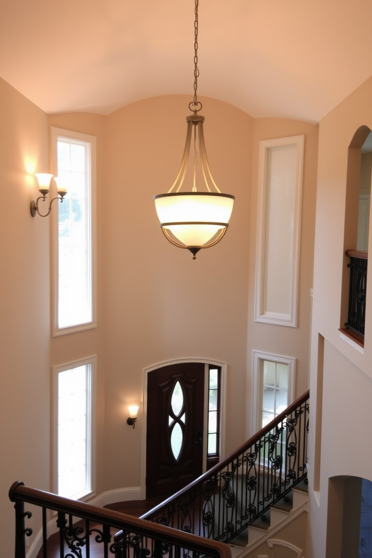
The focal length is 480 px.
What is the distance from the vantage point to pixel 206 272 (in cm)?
799

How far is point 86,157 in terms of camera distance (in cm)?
730

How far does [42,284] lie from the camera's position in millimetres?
6324

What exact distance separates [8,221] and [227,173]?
396 centimetres

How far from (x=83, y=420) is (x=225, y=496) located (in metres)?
2.47

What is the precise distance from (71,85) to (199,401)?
543 centimetres

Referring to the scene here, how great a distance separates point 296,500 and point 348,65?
5152 mm

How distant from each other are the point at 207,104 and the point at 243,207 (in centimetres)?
177

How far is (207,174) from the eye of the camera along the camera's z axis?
795cm

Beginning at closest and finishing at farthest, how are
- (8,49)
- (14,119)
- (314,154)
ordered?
(8,49) → (14,119) → (314,154)

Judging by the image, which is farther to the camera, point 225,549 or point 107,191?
point 107,191

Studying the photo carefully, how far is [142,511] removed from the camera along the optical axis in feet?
25.2

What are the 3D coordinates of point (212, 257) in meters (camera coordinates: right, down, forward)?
(0.44, -0.37, 7.98)

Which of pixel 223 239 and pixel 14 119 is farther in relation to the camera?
pixel 223 239

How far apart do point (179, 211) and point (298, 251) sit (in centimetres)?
481

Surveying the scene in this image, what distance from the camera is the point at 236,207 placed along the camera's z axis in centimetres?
790

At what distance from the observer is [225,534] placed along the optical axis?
20.9 feet

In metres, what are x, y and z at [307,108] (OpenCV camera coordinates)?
(1.52, -2.13, 5.99)

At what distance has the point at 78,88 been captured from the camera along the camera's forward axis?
605 centimetres

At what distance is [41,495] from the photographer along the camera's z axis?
8.28 ft

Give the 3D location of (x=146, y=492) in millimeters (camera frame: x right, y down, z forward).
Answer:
(-659, 3586, 8055)

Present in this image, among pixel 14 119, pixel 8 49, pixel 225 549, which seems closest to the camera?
pixel 225 549
